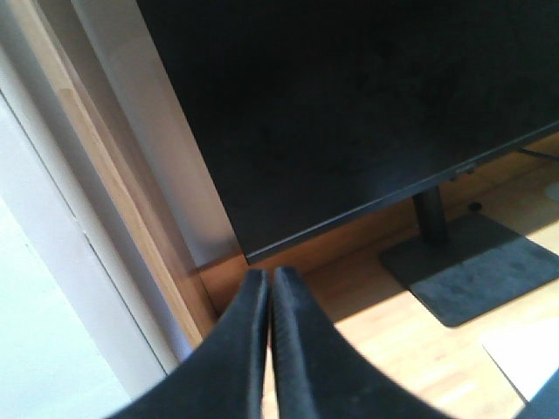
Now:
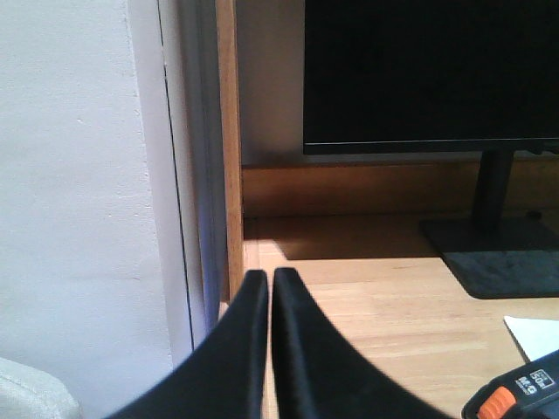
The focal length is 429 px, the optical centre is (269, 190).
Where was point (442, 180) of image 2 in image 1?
[384, 208]
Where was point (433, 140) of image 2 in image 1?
[360, 203]
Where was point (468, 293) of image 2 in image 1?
[444, 325]
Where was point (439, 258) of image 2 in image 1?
[408, 292]
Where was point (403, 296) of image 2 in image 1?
[390, 352]
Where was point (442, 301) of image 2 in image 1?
[425, 345]
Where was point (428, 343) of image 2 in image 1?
hidden
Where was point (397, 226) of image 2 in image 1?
[361, 267]
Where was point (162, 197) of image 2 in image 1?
[131, 366]
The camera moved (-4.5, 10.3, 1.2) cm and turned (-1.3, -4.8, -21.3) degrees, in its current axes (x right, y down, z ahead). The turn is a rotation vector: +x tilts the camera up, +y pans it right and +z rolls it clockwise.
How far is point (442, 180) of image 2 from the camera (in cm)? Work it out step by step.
Match in image 1: (384, 208)
Lens distortion: small
Corrected for the turn = (384, 208) rotated by (1.3, 4.8, 21.3) degrees = (409, 247)
Disparity in y = 247 - 180 = 67 px
Pixels from centre = 247 - 190 = 57 px
Depth = (focal length * move down - pixels from centre * move ahead) / disparity = (429 * 10.3 - 57 * 1.2) / 67 = (4418.7 - 68.4) / 67 = 4350.3 / 67 = 64.9 cm
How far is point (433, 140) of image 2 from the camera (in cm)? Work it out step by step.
Match in image 1: (360, 203)
Lens distortion: small
Corrected for the turn = (360, 203) rotated by (1.3, 4.8, 21.3) degrees = (388, 233)
Disparity in y = 233 - 140 = 93 px
Pixels from centre = 233 - 190 = 43 px
Depth = (focal length * move down - pixels from centre * move ahead) / disparity = (429 * 10.3 - 43 * 1.2) / 93 = (4418.7 - 51.6) / 93 = 4367.1 / 93 = 47.0 cm
